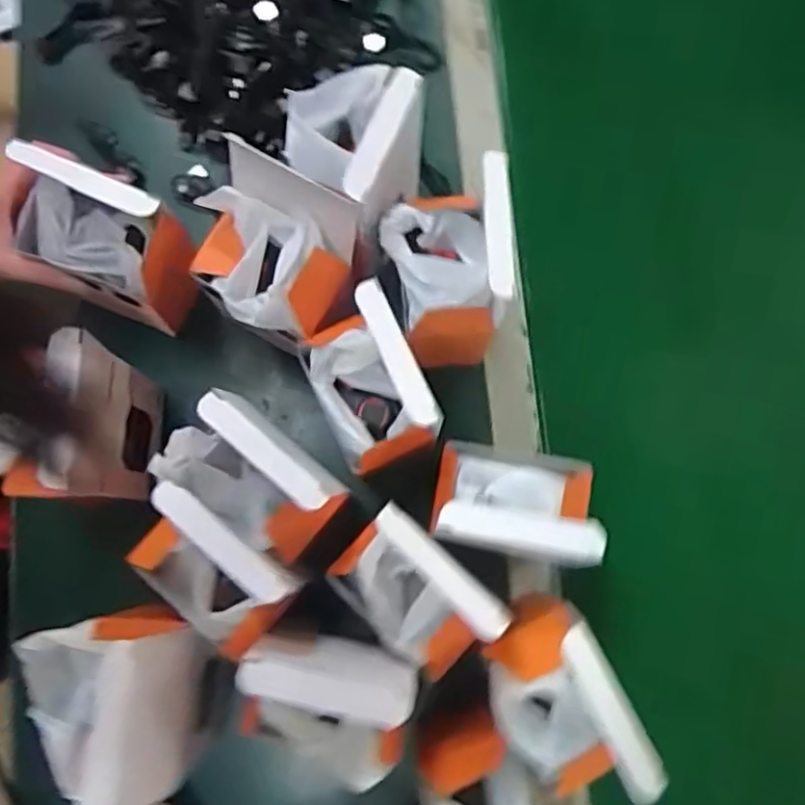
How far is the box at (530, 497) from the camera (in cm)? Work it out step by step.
Edge pixels: (433, 502), (606, 531)
True size ≈ 10.9 cm
Apparent size = √((606 − 433)² + (531 − 502)²) = 175 px
Focal length ≈ 700 px
Depth = focal length × true size / apparent size = 700 × 10.9 / 175 = 43.6 cm
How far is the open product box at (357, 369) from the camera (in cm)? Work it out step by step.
Edge pixels: (360, 283), (435, 438)
True size ≈ 11.0 cm
Apparent size = √((435 − 360)² + (438 − 283)²) = 172 px
Depth = focal length × true size / apparent size = 700 × 11.0 / 172 = 44.8 cm
